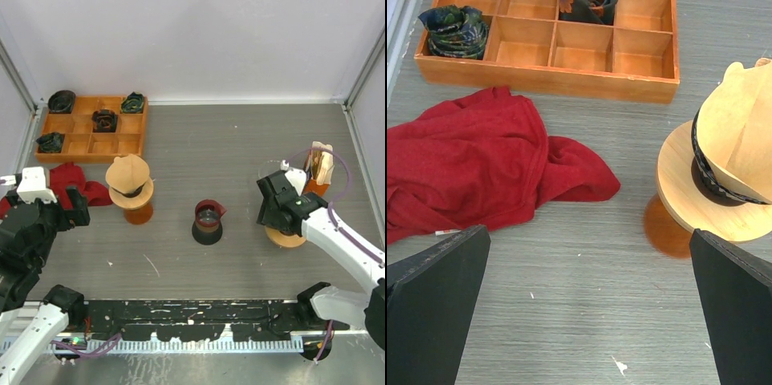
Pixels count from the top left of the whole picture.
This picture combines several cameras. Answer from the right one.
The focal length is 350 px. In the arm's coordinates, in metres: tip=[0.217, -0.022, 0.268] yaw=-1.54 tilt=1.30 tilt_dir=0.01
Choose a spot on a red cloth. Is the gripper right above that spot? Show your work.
Red cloth: pixel (437, 176)
Going straight down, the gripper lands at: (572, 308)
Gap right in the image: about -0.147 m
Gap up in the image: about 0.124 m
Image right, in the arm's axes = (cos(yaw), sin(yaw)) = (cos(-1.54), sin(-1.54)) = (0.031, -1.000)
Image up, in the arm's axes = (-sin(yaw), cos(yaw)) = (1.000, 0.031)
Move = gap right * image right + gap up * image up = -0.147 * (0.031, -1.000) + 0.124 * (1.000, 0.031) = (0.119, 0.151) m
Goal = tip + move = (0.217, -0.022) + (0.119, 0.151) = (0.336, 0.129) m
Distance to move = sqrt(0.119^2 + 0.151^2) = 0.192 m
Lined up (within 0.02 m)? 0.192 >= 0.02, so no
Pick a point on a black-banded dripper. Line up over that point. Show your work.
Black-banded dripper: pixel (704, 173)
Going straight down, the gripper lands at: (572, 308)
Gap right in the image: about 0.087 m
Gap up in the image: about 0.070 m
Image right, in the arm's axes = (cos(yaw), sin(yaw)) = (cos(-1.54), sin(-1.54)) = (0.031, -1.000)
Image up, in the arm's axes = (-sin(yaw), cos(yaw)) = (1.000, 0.031)
Move = gap right * image right + gap up * image up = 0.087 * (0.031, -1.000) + 0.070 * (1.000, 0.031) = (0.073, -0.085) m
Goal = tip + move = (0.217, -0.022) + (0.073, -0.085) = (0.290, -0.107) m
Distance to move = sqrt(0.073^2 + (-0.085)^2) = 0.112 m
Lined up already (within 0.02 m)? 0.112 >= 0.02, so no
